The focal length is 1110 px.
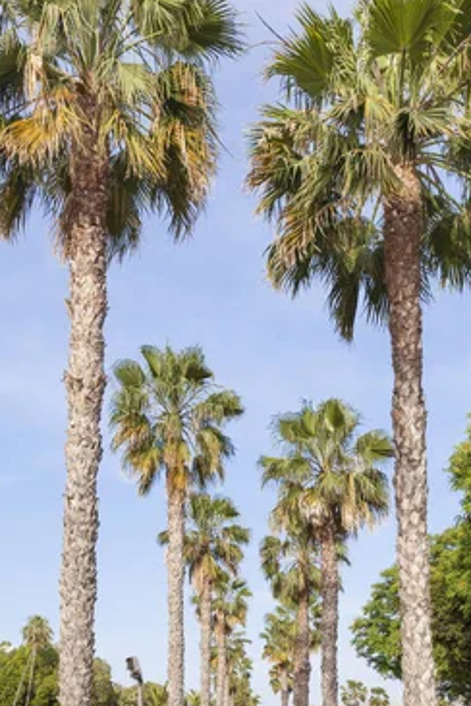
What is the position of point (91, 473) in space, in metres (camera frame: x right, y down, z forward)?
(-2.28, 1.91, 17.54)

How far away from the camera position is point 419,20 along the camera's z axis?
46.6 ft

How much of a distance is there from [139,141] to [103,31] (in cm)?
184

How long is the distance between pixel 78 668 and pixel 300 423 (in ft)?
64.9

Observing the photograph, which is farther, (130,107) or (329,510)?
(329,510)

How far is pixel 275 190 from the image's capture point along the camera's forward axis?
55.9 feet

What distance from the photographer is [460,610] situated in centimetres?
4950

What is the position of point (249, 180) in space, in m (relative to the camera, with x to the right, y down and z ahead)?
(0.22, -2.58, 16.81)

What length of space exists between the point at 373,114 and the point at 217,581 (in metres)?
45.3

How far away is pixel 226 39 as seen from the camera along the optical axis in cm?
1912

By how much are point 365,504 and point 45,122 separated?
20.4m

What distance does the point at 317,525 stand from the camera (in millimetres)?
35577

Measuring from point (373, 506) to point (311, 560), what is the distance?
15.9 meters

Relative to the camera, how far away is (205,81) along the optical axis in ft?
63.3

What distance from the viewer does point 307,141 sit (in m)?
16.4

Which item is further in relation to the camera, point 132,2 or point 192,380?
point 192,380

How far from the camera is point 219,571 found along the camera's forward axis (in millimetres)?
57097

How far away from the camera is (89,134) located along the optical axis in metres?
18.2

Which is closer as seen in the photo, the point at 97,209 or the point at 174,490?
the point at 97,209

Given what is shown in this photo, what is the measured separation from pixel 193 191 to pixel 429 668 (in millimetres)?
9236

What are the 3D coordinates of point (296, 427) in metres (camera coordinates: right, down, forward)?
(1.97, 2.41, 35.77)

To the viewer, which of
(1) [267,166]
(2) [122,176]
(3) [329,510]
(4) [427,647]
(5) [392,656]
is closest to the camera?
(4) [427,647]

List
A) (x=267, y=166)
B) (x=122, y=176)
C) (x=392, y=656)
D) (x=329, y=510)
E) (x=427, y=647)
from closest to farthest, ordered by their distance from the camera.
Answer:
(x=427, y=647) < (x=267, y=166) < (x=122, y=176) < (x=329, y=510) < (x=392, y=656)
